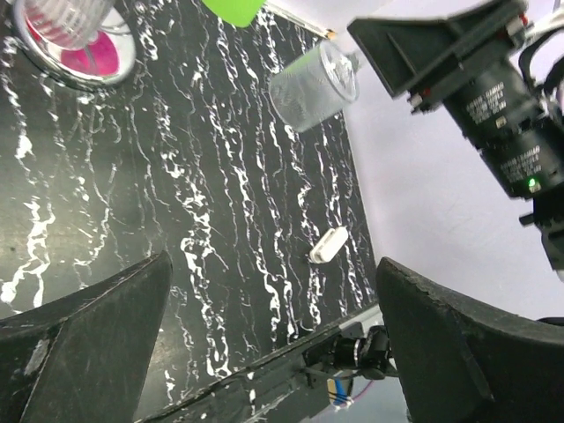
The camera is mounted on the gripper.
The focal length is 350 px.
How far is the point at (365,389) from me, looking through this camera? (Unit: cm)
It's 74.0 centimetres away.
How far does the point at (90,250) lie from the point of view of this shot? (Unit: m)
Roughly 0.418 metres.
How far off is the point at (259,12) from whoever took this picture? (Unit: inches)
Depth: 29.4 inches.
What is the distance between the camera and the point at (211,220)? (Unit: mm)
Estimated at 552 millimetres.
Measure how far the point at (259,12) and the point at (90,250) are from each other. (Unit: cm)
Just about 61.6 centimetres.
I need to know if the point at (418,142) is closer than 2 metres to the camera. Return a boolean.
true
